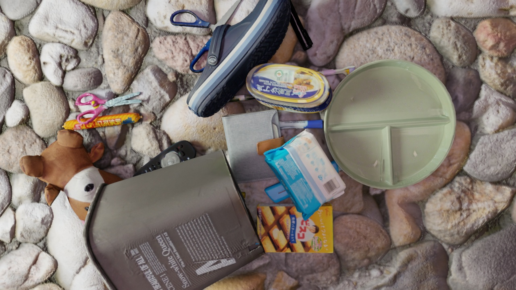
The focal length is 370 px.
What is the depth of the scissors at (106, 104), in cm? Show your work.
Edges: (76, 117), (140, 92)
Physical span across the view ≈ 13.4 cm
Span in the image = √((140 - 76)² + (117 - 92)²) = 69 px
Depth = focal length · physical span / span in the image = 370 · 13.4 / 69 = 71.9 cm
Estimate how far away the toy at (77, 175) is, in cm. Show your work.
Edges: (32, 155), (83, 221)
Physical span across the view ≈ 15.4 cm
Span in the image = √((83 - 32)² + (221 - 155)²) = 83 px
Depth = focal length · physical span / span in the image = 370 · 15.4 / 83 = 68.7 cm
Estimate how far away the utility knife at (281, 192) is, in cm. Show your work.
Edges: (268, 196), (338, 167)
Physical span across the view ≈ 14.1 cm
Span in the image = √((338 - 268)² + (196 - 167)²) = 76 px
Depth = focal length · physical span / span in the image = 370 · 14.1 / 76 = 68.6 cm
